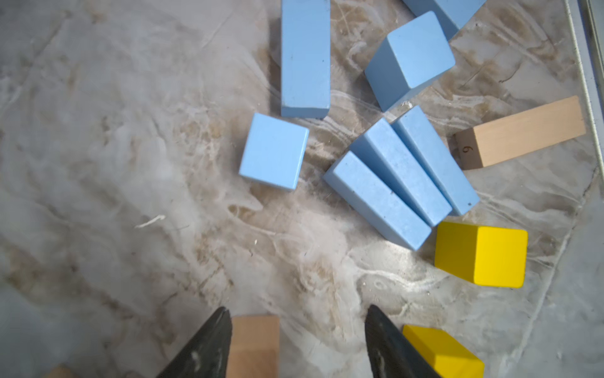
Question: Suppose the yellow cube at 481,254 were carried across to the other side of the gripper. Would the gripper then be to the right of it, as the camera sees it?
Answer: yes

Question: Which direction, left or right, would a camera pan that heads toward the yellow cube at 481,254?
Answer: right

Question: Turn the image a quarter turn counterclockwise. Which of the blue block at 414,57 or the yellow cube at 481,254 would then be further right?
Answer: the yellow cube

